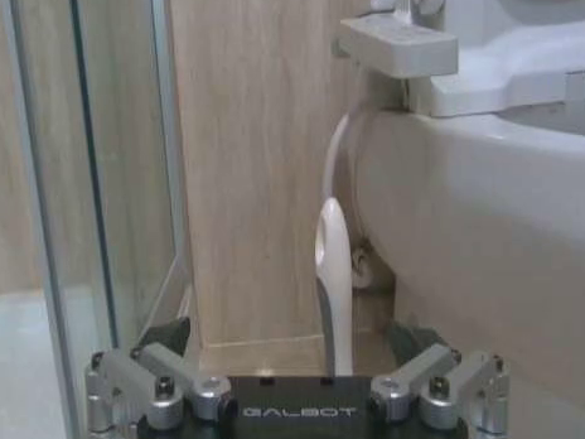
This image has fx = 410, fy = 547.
### From where this photo was taken, how far away is the button panel @ <397, 43>? Give it in cm. Answer in JSON.
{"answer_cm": 36.5}

### What depth would a depth sensor at the camera report for the white toilet bowl @ <522, 247>? Give it in cm. Answer in JSON.
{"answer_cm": 39.9}

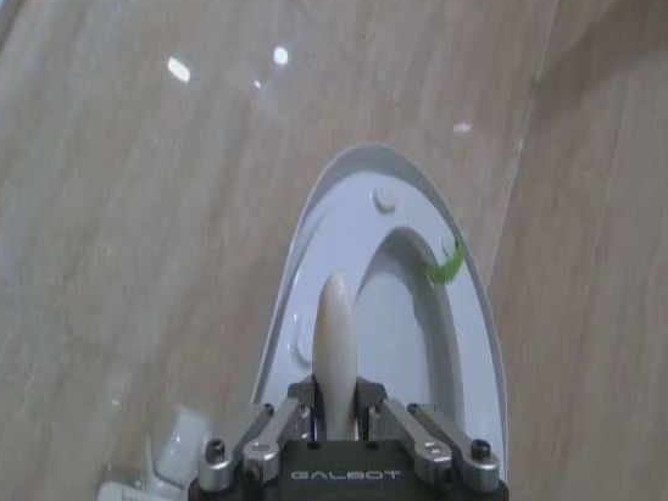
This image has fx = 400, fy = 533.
### From where this photo was taken, how far away is the lid @ <348, 179>? Give it in cm. Answer in JSON.
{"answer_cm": 54.9}

### What depth would a depth sensor at the camera report for pixel <22, 177>? Give it in cm. Answer in JSON.
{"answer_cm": 55.7}

